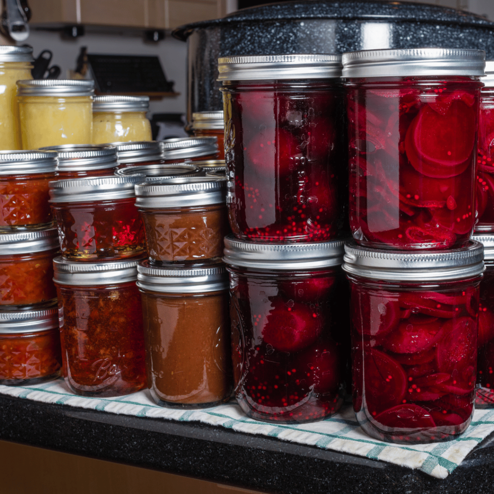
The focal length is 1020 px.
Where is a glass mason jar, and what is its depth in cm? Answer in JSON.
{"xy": [414, 340], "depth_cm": 64.5}
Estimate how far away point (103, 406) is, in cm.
76.3
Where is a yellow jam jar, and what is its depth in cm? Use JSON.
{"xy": [55, 111], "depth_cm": 94.7}
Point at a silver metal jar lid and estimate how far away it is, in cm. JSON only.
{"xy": [413, 62], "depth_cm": 63.7}
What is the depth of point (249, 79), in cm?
68.1
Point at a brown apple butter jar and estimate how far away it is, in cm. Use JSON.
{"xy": [186, 334], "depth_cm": 73.4}
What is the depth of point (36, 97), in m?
0.94
